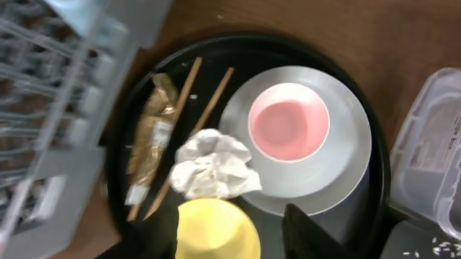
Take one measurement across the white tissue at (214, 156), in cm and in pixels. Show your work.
Physical span ≈ 7.8 cm
Opposite edges: (214, 129), (215, 197)
Span in pixels = √((215 − 214)² + (197 − 129)²) = 68 px
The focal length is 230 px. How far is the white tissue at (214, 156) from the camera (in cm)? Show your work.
Distance = focal length × physical span ÷ span in pixels = 230 × 7.8 ÷ 68 = 26.4 cm
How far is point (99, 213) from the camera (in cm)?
33.0
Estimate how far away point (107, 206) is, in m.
0.309
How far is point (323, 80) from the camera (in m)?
0.289
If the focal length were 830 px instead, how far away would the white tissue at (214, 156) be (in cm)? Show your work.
Distance = focal length × physical span ÷ span in pixels = 830 × 7.8 ÷ 68 = 95.2 cm
